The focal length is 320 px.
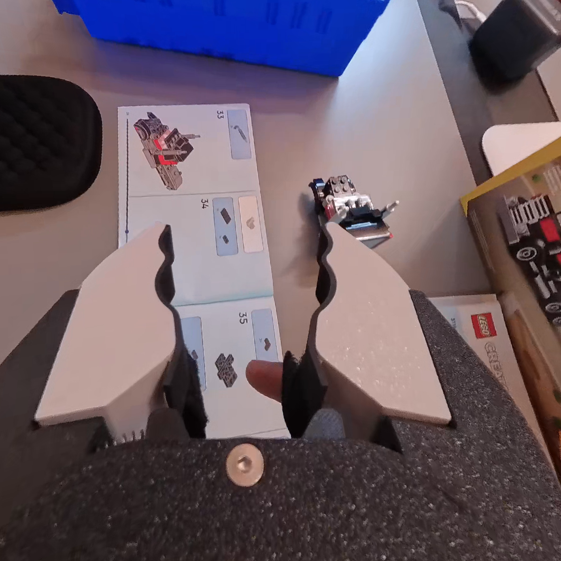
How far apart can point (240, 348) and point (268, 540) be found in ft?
0.709

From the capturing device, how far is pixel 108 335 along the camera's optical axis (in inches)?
2.94

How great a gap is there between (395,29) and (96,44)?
339 mm

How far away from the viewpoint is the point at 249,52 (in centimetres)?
29.7

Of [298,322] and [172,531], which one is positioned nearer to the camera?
[172,531]

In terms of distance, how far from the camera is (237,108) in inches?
11.80

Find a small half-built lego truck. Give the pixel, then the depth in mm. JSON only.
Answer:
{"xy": [350, 206], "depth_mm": 250}

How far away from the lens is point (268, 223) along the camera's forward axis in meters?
0.285

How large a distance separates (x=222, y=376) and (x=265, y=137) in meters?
0.222

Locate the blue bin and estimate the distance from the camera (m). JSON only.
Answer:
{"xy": [212, 5], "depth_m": 0.245}

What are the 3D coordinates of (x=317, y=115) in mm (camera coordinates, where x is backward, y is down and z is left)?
(-317, -173, -36)

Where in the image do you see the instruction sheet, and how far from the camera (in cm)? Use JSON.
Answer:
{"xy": [196, 194], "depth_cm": 27.5}

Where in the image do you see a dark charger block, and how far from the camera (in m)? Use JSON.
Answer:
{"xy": [516, 34], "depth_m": 0.341}

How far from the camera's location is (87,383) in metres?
0.065

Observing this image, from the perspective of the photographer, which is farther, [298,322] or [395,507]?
[298,322]

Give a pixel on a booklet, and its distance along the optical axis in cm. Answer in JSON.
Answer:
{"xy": [483, 338], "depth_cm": 30.3}

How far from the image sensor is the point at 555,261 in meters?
0.257

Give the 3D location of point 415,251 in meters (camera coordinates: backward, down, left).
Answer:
(-0.310, -0.030, -0.123)

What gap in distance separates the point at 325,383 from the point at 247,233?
0.218 meters

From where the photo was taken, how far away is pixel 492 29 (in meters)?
0.354

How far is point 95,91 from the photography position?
0.273 m
